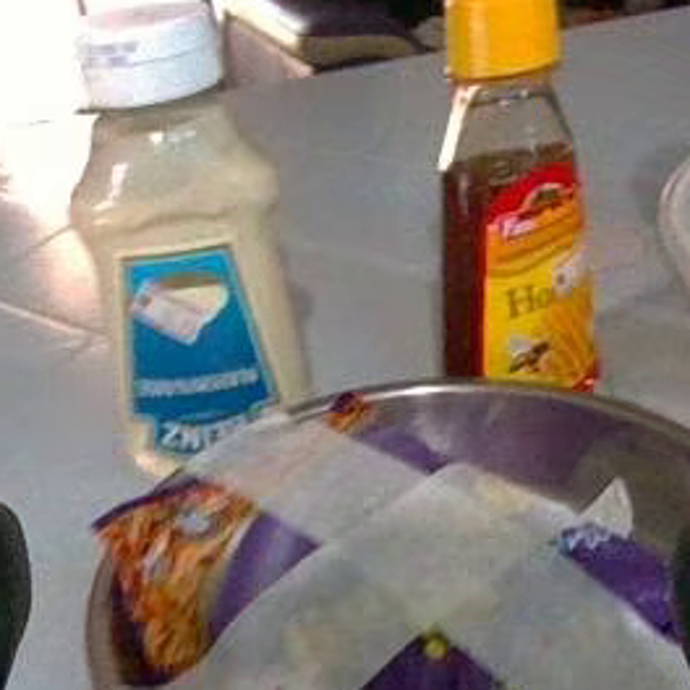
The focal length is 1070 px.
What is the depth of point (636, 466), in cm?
27.3
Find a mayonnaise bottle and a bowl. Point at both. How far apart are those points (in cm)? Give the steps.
Mayonnaise bottle: pixel (171, 202), depth ≈ 29.5 cm
Bowl: pixel (474, 419), depth ≈ 29.4 cm
Difference across the image ≈ 10.3 cm
Depth difference = 29.5 - 29.4 = 0.1 cm
Distance = sqrt(difference across the image^2 + depth difference^2) = sqrt(10.3^2 + 0.1^2) = 10.3 cm
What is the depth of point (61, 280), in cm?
52.9
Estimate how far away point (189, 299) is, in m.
0.309
